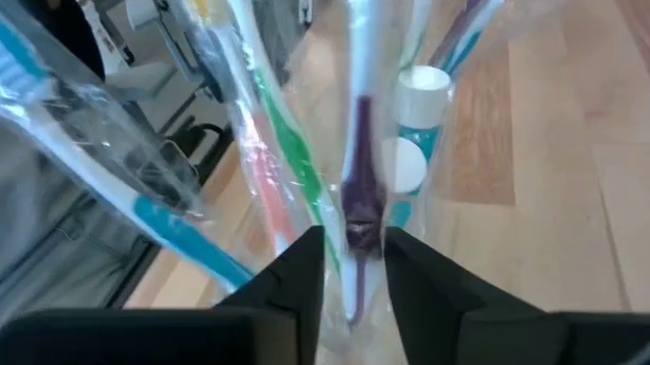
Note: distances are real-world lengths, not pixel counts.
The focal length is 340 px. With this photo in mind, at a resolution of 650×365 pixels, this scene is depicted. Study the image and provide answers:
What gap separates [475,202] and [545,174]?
47 millimetres

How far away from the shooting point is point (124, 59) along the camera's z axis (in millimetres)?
2667

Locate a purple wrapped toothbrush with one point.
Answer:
(359, 205)

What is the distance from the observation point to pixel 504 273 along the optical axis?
177 millimetres

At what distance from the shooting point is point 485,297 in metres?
0.06

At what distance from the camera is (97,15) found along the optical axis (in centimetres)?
256.1

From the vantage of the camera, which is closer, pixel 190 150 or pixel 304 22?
pixel 190 150

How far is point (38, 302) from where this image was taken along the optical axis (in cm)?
49.0

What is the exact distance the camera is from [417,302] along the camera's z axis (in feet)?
0.25

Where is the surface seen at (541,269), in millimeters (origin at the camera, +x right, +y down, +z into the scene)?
(109, 44, 174)

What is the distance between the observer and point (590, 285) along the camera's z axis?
16.3 cm

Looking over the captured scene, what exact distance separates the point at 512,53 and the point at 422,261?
294 millimetres

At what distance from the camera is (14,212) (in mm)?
502

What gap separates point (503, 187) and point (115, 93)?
2.245 ft

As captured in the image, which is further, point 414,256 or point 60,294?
point 60,294

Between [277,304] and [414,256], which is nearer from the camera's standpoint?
[277,304]

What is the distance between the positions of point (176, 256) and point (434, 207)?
0.18 metres

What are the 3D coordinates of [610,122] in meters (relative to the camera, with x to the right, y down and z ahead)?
(0.186, -0.039, 0.224)
